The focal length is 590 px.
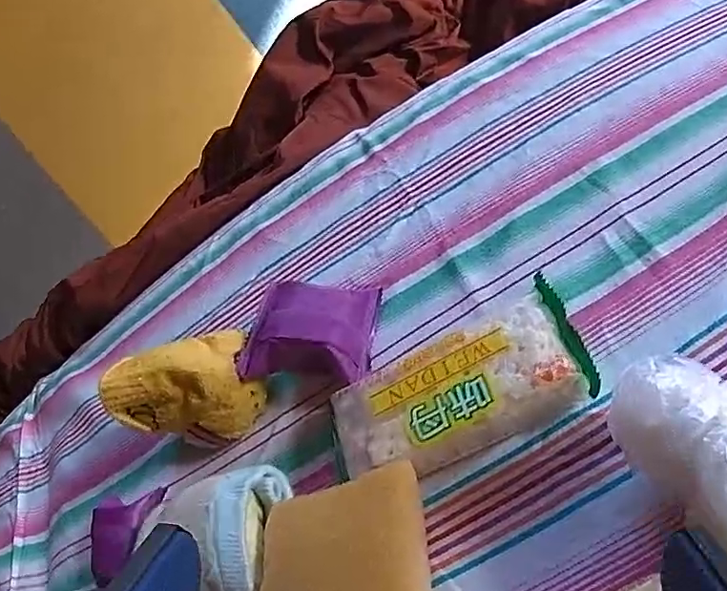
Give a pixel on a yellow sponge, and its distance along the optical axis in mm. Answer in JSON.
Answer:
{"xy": [347, 575], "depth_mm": 172}

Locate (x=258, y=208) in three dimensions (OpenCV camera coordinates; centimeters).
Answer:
(-7.3, -6.1, 40.0)

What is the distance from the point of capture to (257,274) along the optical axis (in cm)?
35.4

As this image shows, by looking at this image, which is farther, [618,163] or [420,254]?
[420,254]

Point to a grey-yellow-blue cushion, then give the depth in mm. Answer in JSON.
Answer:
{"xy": [109, 7], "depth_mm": 743}

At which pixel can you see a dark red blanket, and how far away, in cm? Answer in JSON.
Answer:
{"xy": [366, 45], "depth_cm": 52.7}

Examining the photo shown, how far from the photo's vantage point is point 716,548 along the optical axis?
0.084 meters

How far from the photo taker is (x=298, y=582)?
0.176 m

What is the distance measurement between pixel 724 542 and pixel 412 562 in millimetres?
95

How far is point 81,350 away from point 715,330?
1.438ft

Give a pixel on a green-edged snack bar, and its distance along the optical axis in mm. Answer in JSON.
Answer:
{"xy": [471, 393], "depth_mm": 205}

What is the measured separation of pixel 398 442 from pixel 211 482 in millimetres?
74

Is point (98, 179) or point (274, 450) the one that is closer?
point (274, 450)

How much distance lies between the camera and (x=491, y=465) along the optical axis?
0.206 m

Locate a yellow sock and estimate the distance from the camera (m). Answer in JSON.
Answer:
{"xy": [185, 393], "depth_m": 0.255}

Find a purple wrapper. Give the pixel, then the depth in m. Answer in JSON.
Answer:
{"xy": [314, 327], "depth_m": 0.255}

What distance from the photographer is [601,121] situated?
28.2 cm

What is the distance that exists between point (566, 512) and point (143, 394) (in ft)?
0.608

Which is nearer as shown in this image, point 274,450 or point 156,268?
point 274,450

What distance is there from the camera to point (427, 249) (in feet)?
0.954

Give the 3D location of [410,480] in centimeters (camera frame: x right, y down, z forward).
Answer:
(1.5, 6.3, 19.2)

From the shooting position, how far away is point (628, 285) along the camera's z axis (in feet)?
0.721

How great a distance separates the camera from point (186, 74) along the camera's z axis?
2.674 feet
